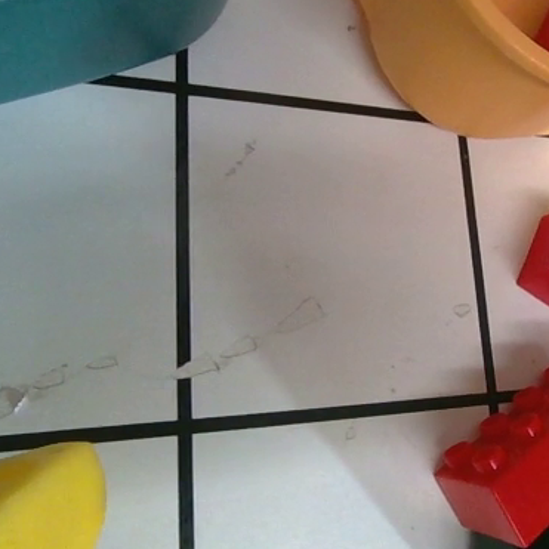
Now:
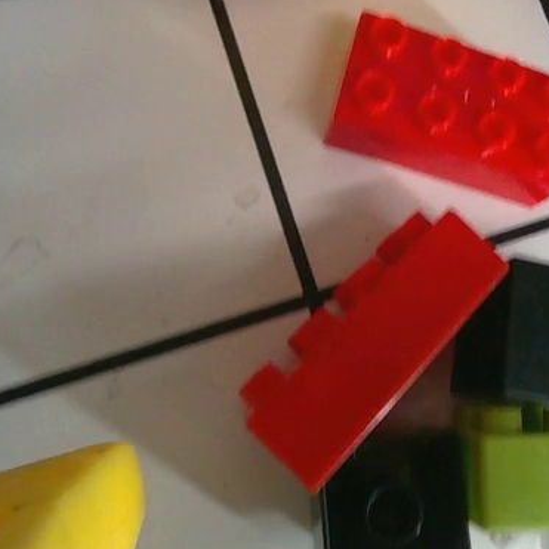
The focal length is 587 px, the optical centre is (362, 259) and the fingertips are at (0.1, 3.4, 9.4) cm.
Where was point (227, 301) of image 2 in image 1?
[437, 384]
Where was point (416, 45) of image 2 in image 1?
out of view
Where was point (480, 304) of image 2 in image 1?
out of view
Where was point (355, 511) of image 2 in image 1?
out of view
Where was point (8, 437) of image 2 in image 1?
[271, 451]
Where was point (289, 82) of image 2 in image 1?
[500, 231]
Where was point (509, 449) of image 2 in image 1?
out of view
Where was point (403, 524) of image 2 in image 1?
out of view
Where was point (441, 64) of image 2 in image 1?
out of view
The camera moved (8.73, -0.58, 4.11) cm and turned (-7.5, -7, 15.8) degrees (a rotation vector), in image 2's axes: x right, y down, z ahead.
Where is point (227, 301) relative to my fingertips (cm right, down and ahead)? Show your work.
Match in image 1: (437, 384)
Lens distortion: small
With the camera's turn undone = (437, 384) rotated by (7.5, 7, -15.8) degrees = (530, 273)
Disparity in x = 530 − 227 = 303 px
Pixels from centre = 530 − 362 = 168 px
Depth = (focal length × move right − pixels from centre × move ahead) ÷ disparity = (587 × 8.73 − 168 × 4.11) ÷ 303 = (5124.51 − 690.48) ÷ 303 = 4434.03 ÷ 303 = 14.6 cm
Right of the camera = (x − centre x) × depth ÷ focal length = (227 − 362) × 14.6 ÷ 587 = -3.4 cm
Down from the camera = (y − centre y) × depth ÷ focal length = (301 − 259) × 14.6 ÷ 587 = 1.0 cm
From the fingertips = (right, down, depth) − fingertips = (-3.4, 1.0, 14.6) − (0.1, 3.4, 9.4) = (-3.5, -2.4, 5.2) cm
Between the fingers? no
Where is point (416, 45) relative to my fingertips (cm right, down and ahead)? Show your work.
Match in image 1: out of view, so can't triangulate
Depth ≈ 14.7 cm
Right of the camera = (x − centre x) × depth ÷ focal length = (416 − 362) × 14.7 ÷ 587 = 1.4 cm
Down from the camera = (y − centre y) × depth ÷ focal length = (45 − 259) × 14.7 ÷ 587 = -5.4 cm
From the fingertips = (right, down, depth) − fingertips = (1.4, -5.4, 14.7) − (0.1, 3.4, 9.4) = (1.3, -8.8, 5.3) cm
Between the fingers? no
